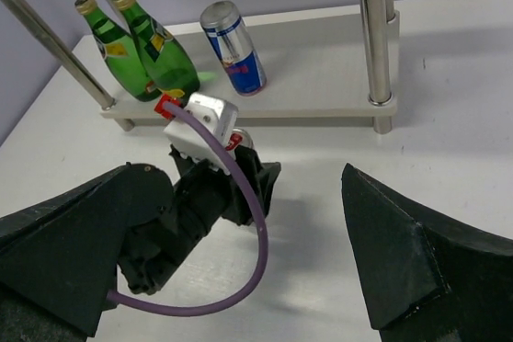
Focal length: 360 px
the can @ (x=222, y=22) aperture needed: 49 mm.
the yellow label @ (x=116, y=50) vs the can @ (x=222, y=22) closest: The can.
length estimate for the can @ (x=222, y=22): 139 mm.
